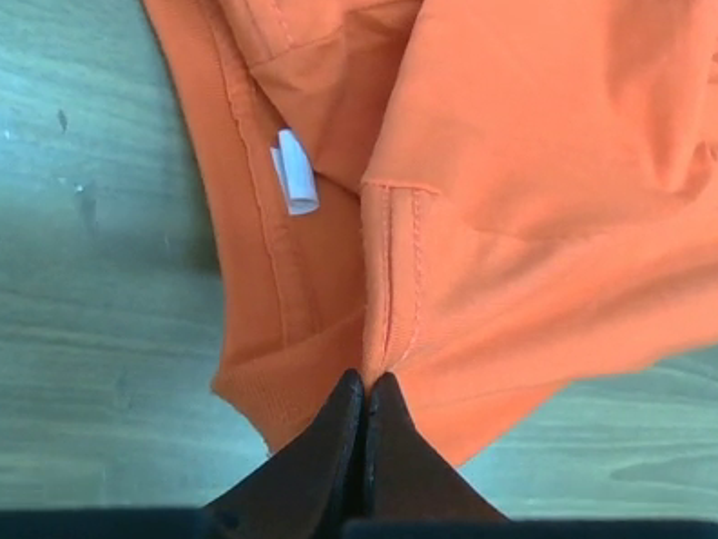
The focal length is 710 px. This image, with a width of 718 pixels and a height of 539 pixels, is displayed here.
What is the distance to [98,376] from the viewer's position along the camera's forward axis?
0.23m

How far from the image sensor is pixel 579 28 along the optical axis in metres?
0.27

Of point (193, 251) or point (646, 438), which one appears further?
point (646, 438)

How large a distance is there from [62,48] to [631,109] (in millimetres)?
203

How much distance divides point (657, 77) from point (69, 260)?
22.3 centimetres

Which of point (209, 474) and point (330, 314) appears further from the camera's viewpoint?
point (209, 474)

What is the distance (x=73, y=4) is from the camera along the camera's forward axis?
215mm

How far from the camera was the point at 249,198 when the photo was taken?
0.753ft

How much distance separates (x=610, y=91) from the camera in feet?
0.90

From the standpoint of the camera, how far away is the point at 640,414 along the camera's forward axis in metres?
0.34

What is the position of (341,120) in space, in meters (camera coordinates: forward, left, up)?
(0.236, 0.005, 0.049)

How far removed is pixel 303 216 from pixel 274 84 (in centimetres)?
4.2

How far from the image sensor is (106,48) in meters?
0.22

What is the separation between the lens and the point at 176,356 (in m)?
0.24

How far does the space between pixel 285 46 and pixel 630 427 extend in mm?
241

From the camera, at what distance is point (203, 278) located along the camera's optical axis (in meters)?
0.24

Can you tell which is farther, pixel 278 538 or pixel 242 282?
pixel 242 282

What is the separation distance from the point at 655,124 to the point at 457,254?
117 millimetres

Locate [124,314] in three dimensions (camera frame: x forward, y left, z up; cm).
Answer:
(22.9, 7.4, -1.5)

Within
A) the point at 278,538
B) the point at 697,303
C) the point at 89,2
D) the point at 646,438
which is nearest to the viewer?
the point at 278,538

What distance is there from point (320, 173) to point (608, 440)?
198 millimetres

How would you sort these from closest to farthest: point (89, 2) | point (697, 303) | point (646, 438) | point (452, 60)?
point (89, 2) < point (452, 60) < point (697, 303) < point (646, 438)

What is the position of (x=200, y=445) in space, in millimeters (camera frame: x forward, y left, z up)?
(243, 54, -60)
